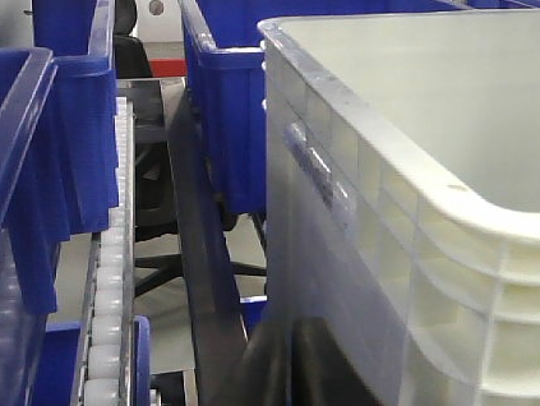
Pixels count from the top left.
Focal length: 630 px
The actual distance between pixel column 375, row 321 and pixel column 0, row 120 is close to 25 cm.
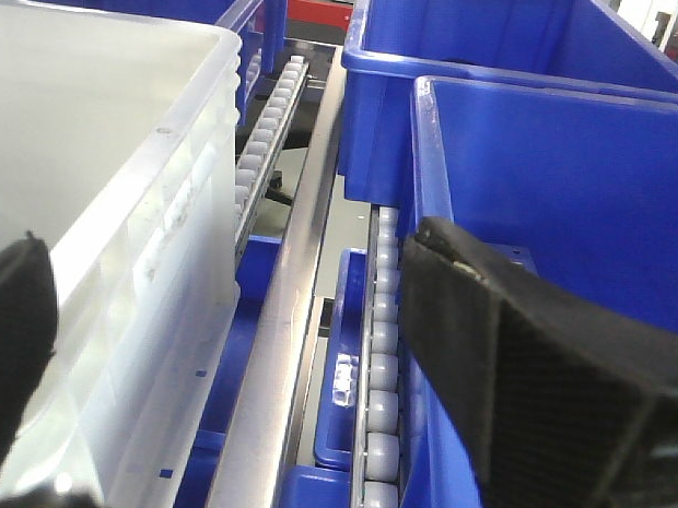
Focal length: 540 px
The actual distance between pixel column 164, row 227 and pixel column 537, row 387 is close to 21 cm.
